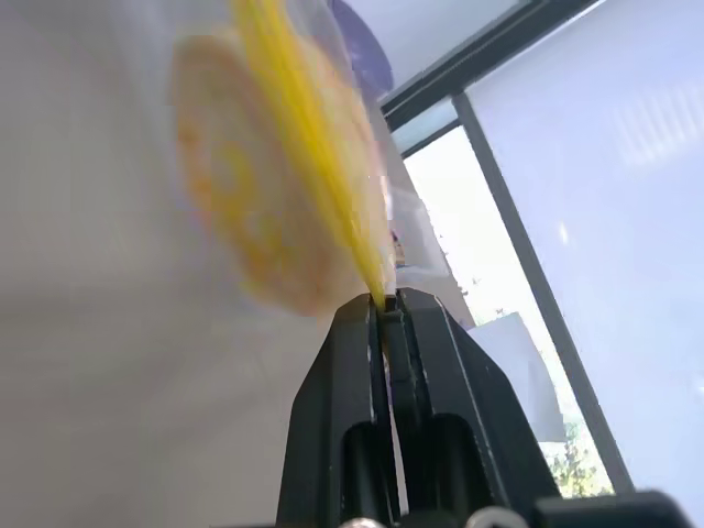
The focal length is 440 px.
What is the distance between the camera and the surface at (540, 289)? Tell me briefly.

Maybe 28.7in.

What is the distance between the camera and the surface at (537, 122)? Tell me briefly.

Maybe 28.8in.

What is the distance between the camera and the surface at (591, 296)? Tell me briefly.

Maybe 27.5in.

What is the distance between the camera and the surface at (674, 332)? Tell me briefly.

Maybe 25.4in.

What is the distance between the camera and the surface at (424, 268)? Tell me briefly.

Maybe 19.3in.

